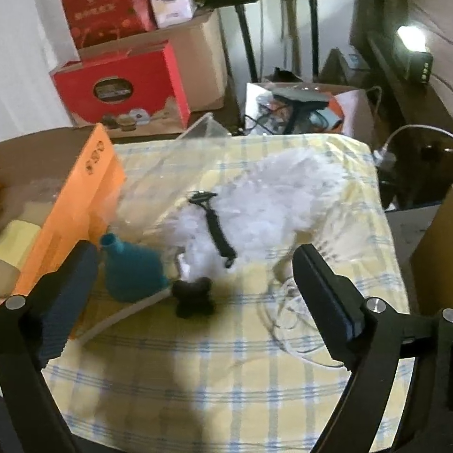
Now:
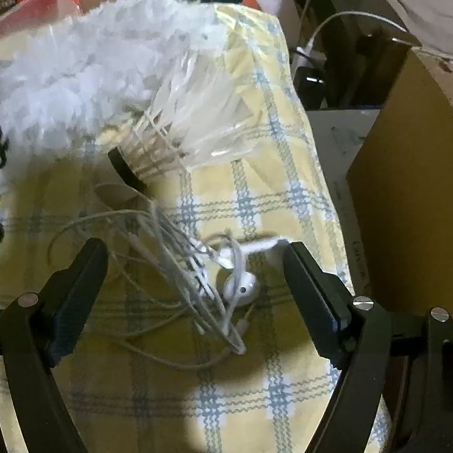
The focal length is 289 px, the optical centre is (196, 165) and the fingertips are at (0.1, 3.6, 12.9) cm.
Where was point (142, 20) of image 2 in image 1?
[304, 176]
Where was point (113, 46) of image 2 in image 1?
[290, 193]
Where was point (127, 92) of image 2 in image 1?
[300, 224]
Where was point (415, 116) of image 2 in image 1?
[452, 227]
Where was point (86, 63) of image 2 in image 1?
[276, 205]
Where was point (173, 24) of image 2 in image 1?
[320, 177]
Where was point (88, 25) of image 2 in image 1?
[269, 174]
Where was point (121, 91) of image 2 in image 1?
[296, 224]
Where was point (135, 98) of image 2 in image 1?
[303, 226]
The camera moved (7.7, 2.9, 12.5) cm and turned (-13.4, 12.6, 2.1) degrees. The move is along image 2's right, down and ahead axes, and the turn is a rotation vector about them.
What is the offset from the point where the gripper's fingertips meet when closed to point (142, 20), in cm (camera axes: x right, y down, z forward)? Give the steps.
Same point in image 1: (304, 176)
Lens distortion: too large to triangulate
Estimated depth ≈ 15.3 cm
Right of the camera ≈ -3.2 cm
Down from the camera ≈ -8.6 cm
Offset = (right, down, depth) - fingertips = (-3.2, -8.6, 15.3) - (0.1, 3.6, 12.9) = (-3.3, -12.2, 2.4) cm
Is that point where the fingertips would close? no
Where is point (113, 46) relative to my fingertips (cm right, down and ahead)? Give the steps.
Same point in image 1: (290, 193)
Lens distortion: too large to triangulate
Estimated depth ≈ 14.9 cm
Right of the camera ≈ -4.7 cm
Down from the camera ≈ -6.7 cm
Offset = (right, down, depth) - fingertips = (-4.7, -6.7, 14.9) - (0.1, 3.6, 12.9) = (-4.8, -10.3, 2.0) cm
Is that point where the fingertips would close? no
